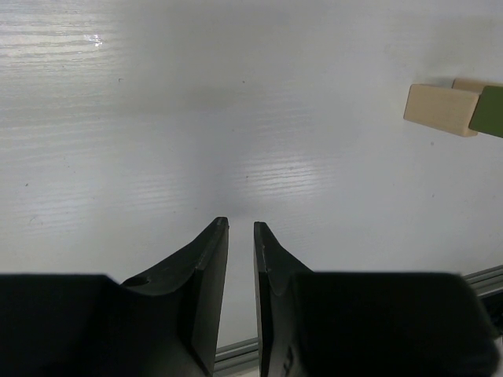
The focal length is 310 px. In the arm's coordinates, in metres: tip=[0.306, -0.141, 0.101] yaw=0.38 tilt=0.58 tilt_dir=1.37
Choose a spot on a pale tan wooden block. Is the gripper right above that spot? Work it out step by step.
Pale tan wooden block: at (444, 109)
Spot straight below the gripper: (202, 167)
Error right in the image ≈ 0.177 m
Error up in the image ≈ 0.041 m
Image right, in the arm's axes = (cos(yaw), sin(yaw)) = (cos(0.38), sin(0.38)) = (0.929, 0.371)
Image up, in the arm's axes = (-sin(yaw), cos(yaw)) = (-0.371, 0.929)
Move = error right * image right + error up * image up = 0.177 * (0.929, 0.371) + 0.041 * (-0.371, 0.929) = (0.149, 0.104) m
Goal = tip + move = (0.306, -0.141) + (0.149, 0.104) = (0.455, -0.037) m
Distance to move = sqrt(0.149^2 + 0.104^2) = 0.182 m
Lined up (within 0.02 m)? 0.182 >= 0.02, so no
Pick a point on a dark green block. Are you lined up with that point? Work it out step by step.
Dark green block: at (488, 117)
Spot straight below the gripper: (202, 167)
Error right in the image ≈ 0.178 m
Error up in the image ≈ 0.041 m
Image right, in the arm's axes = (cos(yaw), sin(yaw)) = (cos(0.38), sin(0.38)) = (0.929, 0.371)
Image up, in the arm's axes = (-sin(yaw), cos(yaw)) = (-0.371, 0.929)
Move = error right * image right + error up * image up = 0.178 * (0.929, 0.371) + 0.041 * (-0.371, 0.929) = (0.150, 0.104) m
Goal = tip + move = (0.306, -0.141) + (0.150, 0.104) = (0.456, -0.037) m
Distance to move = sqrt(0.150^2 + 0.104^2) = 0.183 m
Lined up (within 0.02 m)? 0.183 >= 0.02, so no
